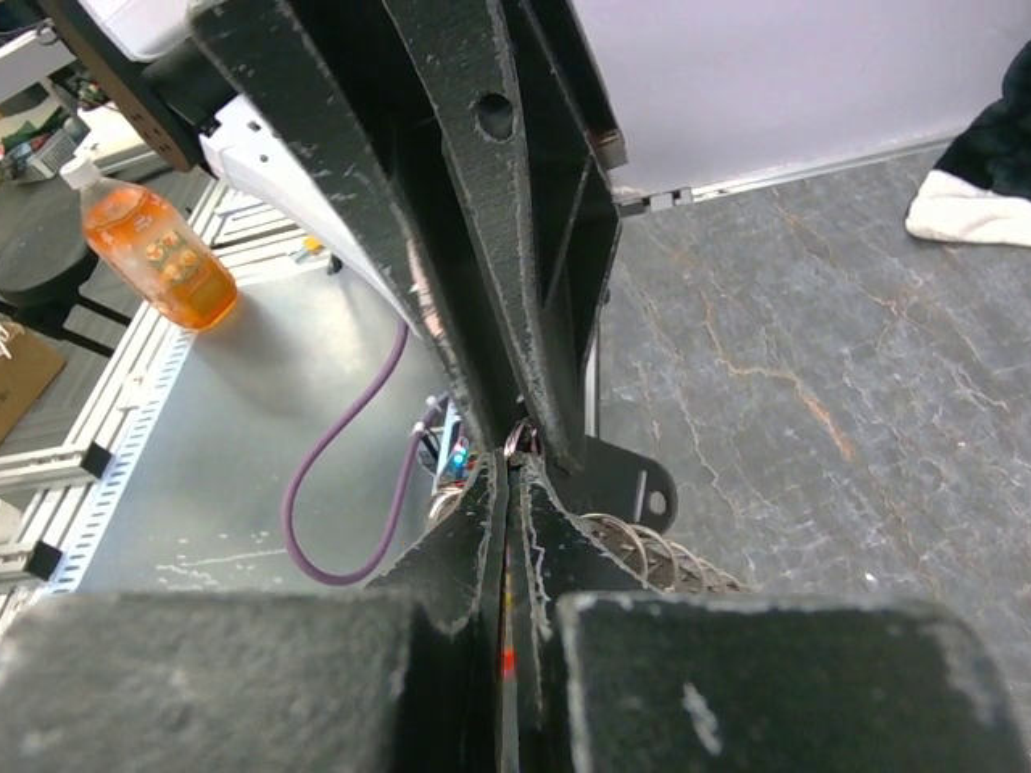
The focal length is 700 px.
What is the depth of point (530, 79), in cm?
15.5
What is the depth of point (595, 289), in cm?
18.6
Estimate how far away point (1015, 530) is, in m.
0.39
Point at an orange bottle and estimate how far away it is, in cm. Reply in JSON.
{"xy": [137, 234], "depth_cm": 68.3}
